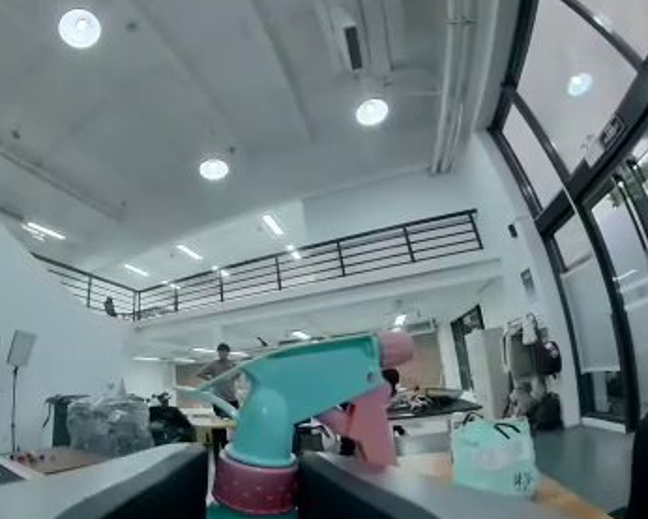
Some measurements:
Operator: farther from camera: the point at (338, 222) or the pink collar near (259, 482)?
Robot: the point at (338, 222)
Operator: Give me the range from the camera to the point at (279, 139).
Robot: 428.6 cm
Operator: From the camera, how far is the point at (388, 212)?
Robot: 513.4 cm
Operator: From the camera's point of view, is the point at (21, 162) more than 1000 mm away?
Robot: yes
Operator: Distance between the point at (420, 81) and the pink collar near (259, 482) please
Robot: 493.1 cm
